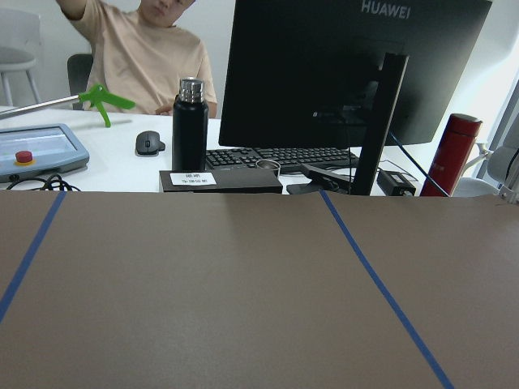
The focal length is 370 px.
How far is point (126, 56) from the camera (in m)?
1.356
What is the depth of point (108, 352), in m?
0.325
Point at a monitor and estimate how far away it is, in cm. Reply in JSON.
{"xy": [306, 57], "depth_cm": 63.7}
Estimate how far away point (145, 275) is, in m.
0.415
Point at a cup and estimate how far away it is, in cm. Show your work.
Position in the image: (263, 162)
Opposite edges: (258, 160), (280, 171)
Span in pixels = √((280 − 258)² + (171 − 160)²) = 25 px
Real span ≈ 5.8 cm
Depth = focal length × real span / span in pixels = 370 × 5.8 / 25 = 85.8 cm
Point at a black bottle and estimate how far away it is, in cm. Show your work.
Position in the image: (190, 107)
Opposite edges: (172, 124), (206, 124)
Span in pixels = 206 − 172 = 34 px
Real span ≈ 6.6 cm
Depth = focal length × real span / span in pixels = 370 × 6.6 / 34 = 71.8 cm
